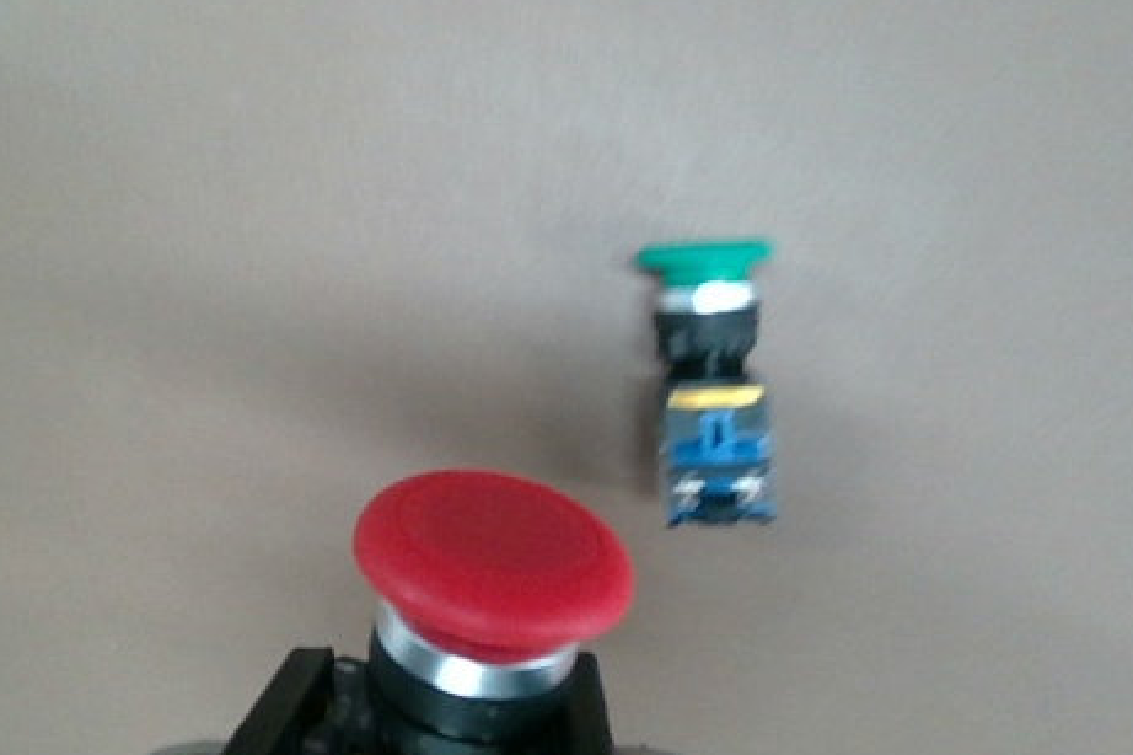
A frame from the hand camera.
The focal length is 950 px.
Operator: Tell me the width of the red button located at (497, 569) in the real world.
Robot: 39 mm.
